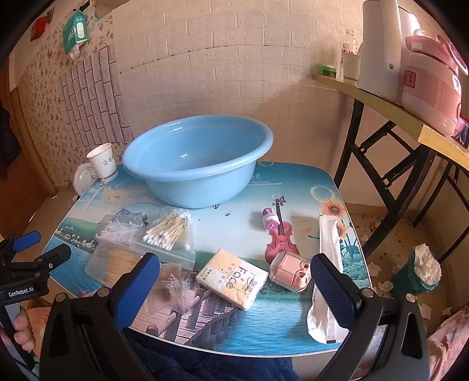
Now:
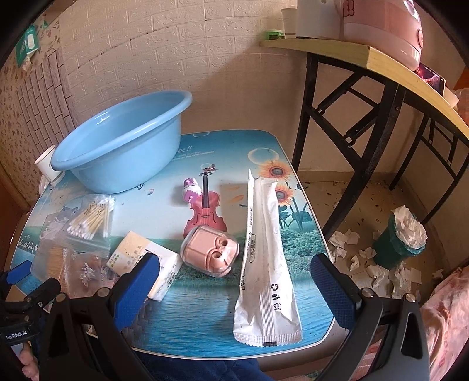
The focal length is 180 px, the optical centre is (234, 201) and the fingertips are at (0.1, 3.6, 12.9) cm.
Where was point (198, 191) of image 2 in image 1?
[277, 221]
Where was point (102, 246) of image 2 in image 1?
[185, 258]
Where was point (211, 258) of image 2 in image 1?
[297, 277]
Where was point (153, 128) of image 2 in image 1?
[247, 163]
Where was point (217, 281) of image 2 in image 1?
[293, 295]
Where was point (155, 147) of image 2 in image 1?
[237, 176]
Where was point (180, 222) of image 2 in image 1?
[260, 245]
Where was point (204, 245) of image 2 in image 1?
[292, 266]
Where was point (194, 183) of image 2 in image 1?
[273, 212]
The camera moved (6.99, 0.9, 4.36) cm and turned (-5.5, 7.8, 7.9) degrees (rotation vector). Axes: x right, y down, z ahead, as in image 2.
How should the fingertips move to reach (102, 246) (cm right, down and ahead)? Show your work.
In image 1: (185, 258)
Lens distortion: too large to triangulate
Estimated depth ≈ 15.1 cm
Right of the camera ≈ -14.4 cm
Down from the camera ≈ 4.9 cm
From the fingertips = (right, down, depth) - fingertips = (-14.4, 4.9, 15.1) - (0.1, 3.6, 12.9) = (-14.5, 1.3, 2.2) cm
Between the fingers? no
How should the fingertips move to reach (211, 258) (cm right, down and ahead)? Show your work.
In image 1: (297, 277)
Lens distortion: too large to triangulate
Estimated depth ≈ 13.8 cm
Right of the camera ≈ -1.9 cm
Down from the camera ≈ 4.6 cm
From the fingertips = (right, down, depth) - fingertips = (-1.9, 4.6, 13.8) - (0.1, 3.6, 12.9) = (-2.0, 1.0, 0.9) cm
Between the fingers? maybe
